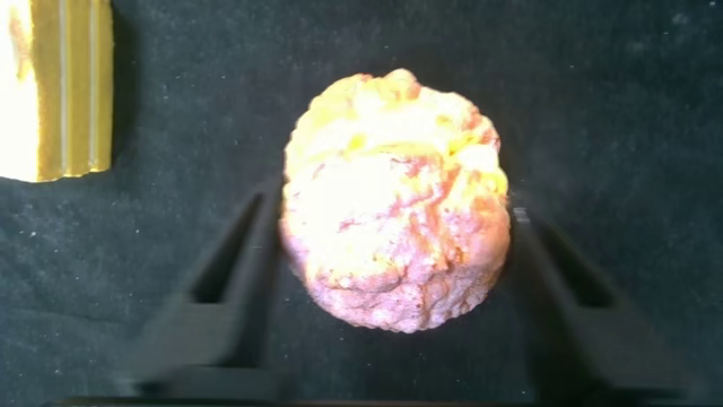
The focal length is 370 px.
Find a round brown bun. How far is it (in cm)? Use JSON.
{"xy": [395, 219], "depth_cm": 8.9}
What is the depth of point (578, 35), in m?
0.117
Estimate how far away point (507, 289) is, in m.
0.142
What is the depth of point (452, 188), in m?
0.094
